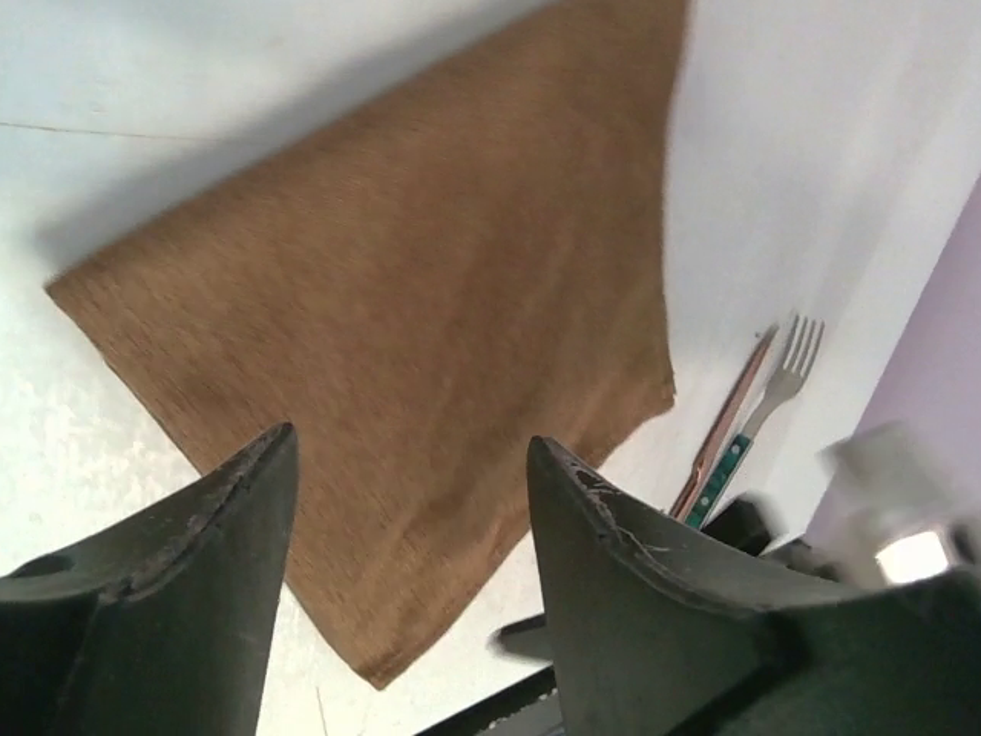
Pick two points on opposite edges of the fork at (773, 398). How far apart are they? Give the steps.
Physical size ≈ 14.7 cm
Opposite edges: (723, 491), (816, 320)
Size in the image = sqrt((816 - 723)^2 + (491 - 320)^2) = 195 px
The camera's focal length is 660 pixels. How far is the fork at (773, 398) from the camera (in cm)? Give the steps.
Depth = focal length * physical size / size in the image = 660 * 14.7 / 195 = 49.8 cm
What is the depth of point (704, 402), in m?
0.450
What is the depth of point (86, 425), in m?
0.189
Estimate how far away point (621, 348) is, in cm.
34.5
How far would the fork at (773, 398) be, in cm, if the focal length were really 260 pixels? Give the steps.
Depth = focal length * physical size / size in the image = 260 * 14.7 / 195 = 19.6 cm
